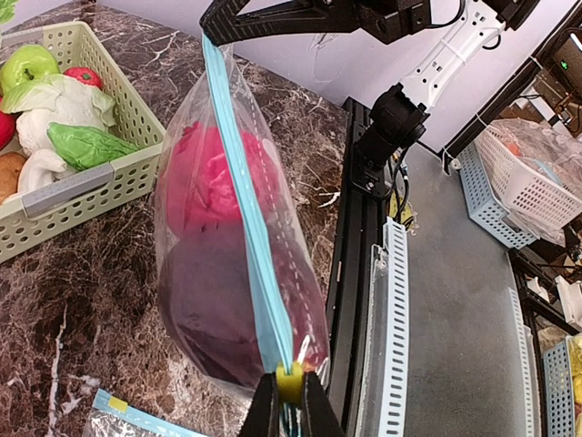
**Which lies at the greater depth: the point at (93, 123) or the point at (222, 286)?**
The point at (93, 123)

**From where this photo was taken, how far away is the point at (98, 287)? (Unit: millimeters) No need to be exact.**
Around 244 millimeters

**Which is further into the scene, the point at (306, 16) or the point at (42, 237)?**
The point at (42, 237)

